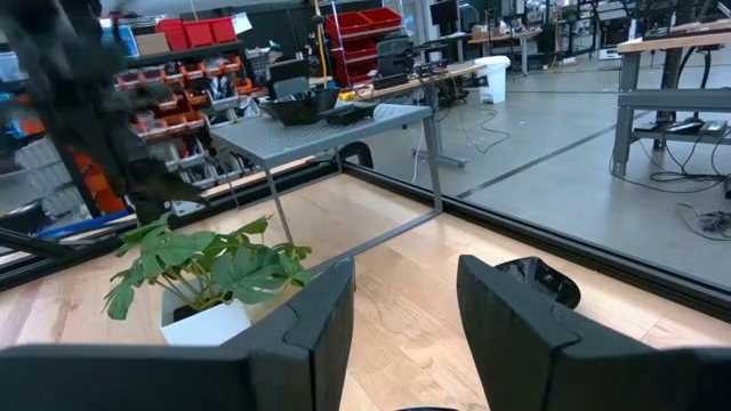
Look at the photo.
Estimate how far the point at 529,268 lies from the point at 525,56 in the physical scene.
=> It's about 20.2 ft.
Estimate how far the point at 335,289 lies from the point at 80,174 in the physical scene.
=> It's about 8.9 ft.
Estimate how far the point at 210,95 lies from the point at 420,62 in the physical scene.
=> It's about 6.8 ft.
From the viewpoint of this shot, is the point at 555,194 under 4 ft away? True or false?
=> false
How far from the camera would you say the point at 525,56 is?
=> About 18.3 ft from the camera.
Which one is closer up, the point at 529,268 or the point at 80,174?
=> The point at 529,268, it seems.
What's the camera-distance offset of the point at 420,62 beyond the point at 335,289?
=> Something like 10.9 ft.
